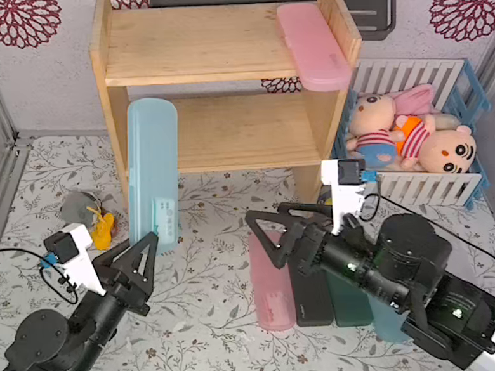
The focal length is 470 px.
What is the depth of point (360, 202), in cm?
56.9
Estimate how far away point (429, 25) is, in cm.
106.7
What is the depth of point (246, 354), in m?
0.875
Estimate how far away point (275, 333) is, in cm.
89.9
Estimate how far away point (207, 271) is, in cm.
99.0
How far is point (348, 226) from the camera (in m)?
0.591
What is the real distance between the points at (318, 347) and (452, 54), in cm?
76.0
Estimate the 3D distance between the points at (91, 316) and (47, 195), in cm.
60.2
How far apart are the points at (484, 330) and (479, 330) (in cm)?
1.5
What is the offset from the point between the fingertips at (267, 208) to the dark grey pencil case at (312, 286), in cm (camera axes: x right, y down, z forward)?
12.6, 17.6, 30.3
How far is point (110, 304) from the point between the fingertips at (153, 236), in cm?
11.1
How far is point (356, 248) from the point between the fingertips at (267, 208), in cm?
13.4
